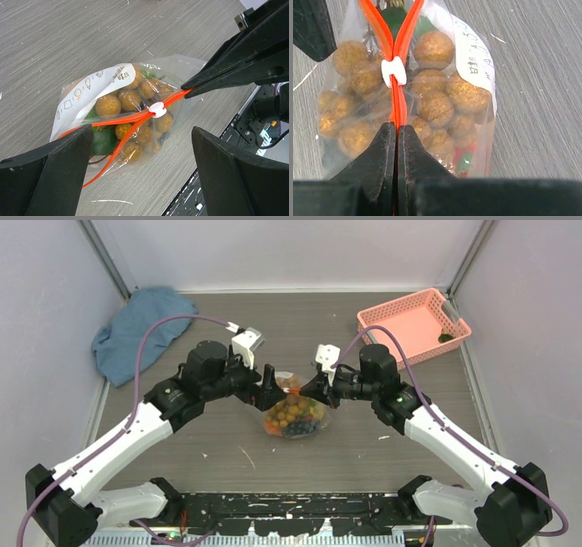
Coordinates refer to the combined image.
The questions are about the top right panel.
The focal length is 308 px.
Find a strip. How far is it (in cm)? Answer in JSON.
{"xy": [400, 97], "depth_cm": 15.2}
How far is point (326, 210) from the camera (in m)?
0.033
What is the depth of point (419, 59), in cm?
19.3
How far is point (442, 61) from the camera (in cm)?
19.0
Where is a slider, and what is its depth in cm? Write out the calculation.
Location: (392, 71)
Edges: (382, 74), (404, 69)
Size in the image = √((404 − 382)² + (74 − 69)²) = 23 px
Real size ≈ 1.2 cm
Distance from the camera = focal length × real size ÷ size in the image = 308 × 1.2 ÷ 23 = 16.1 cm
